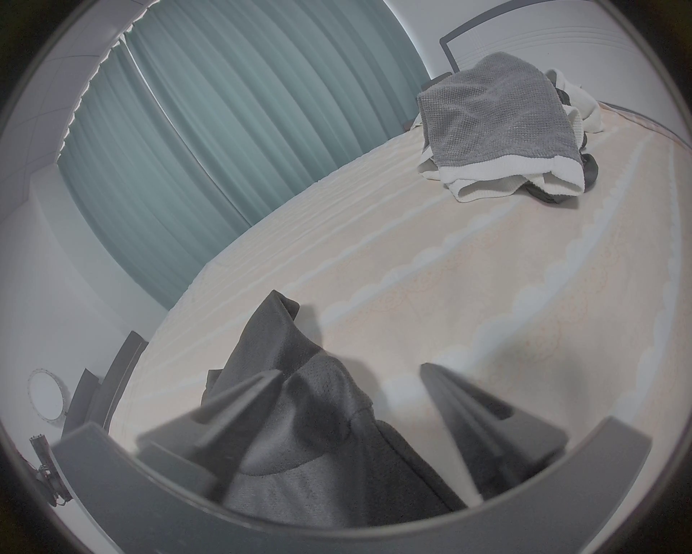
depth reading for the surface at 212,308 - 34.0 centimetres
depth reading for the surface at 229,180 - 110.1 centimetres
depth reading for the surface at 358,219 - 25.8 centimetres
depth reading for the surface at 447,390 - 6.3 centimetres
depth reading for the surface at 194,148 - 91.3 centimetres
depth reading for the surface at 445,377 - 6.9 centimetres
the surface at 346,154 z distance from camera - 112.5 centimetres
